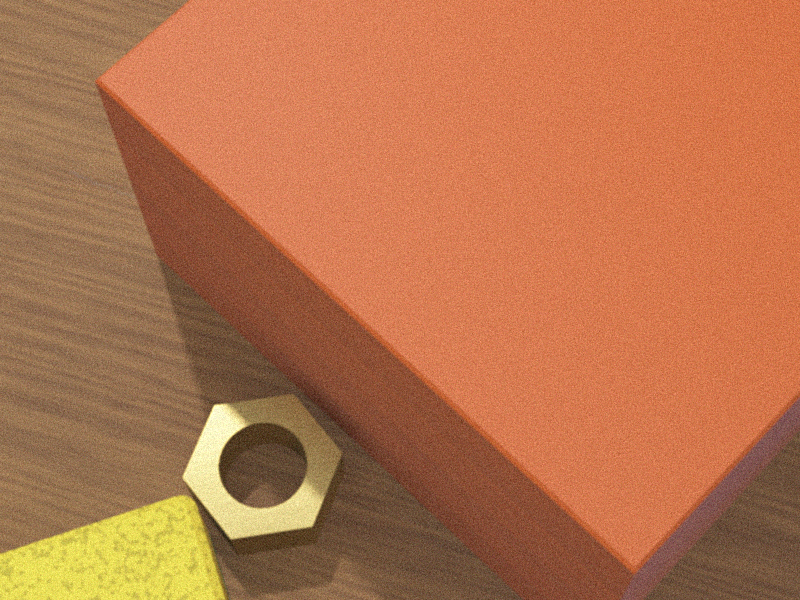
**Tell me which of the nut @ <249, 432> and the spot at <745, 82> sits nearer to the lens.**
spot at <745, 82>

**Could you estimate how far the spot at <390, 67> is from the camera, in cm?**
34.4

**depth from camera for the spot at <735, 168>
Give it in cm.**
33.5

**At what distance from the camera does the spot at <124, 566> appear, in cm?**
36.6

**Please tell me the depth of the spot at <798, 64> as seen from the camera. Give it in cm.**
34.4

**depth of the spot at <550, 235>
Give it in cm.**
33.0

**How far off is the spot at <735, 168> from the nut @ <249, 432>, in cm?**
13.3

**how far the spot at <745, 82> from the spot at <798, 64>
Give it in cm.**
1.2

